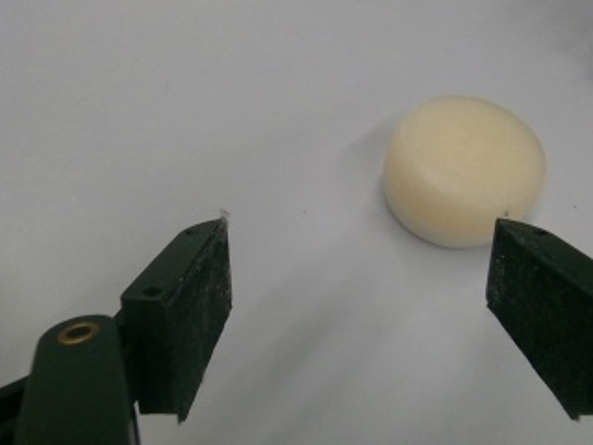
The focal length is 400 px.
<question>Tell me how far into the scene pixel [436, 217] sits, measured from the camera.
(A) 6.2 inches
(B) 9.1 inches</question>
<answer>(A) 6.2 inches</answer>
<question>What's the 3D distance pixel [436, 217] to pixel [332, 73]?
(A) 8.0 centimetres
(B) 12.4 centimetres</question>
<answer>(B) 12.4 centimetres</answer>
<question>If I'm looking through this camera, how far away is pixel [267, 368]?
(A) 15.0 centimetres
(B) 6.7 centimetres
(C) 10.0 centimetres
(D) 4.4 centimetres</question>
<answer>(A) 15.0 centimetres</answer>
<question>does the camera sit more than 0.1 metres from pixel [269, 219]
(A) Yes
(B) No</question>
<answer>(A) Yes</answer>
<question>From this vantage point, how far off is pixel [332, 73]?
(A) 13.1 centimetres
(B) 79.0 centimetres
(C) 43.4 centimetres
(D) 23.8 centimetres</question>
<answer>(D) 23.8 centimetres</answer>
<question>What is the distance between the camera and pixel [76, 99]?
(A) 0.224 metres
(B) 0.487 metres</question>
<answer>(A) 0.224 metres</answer>
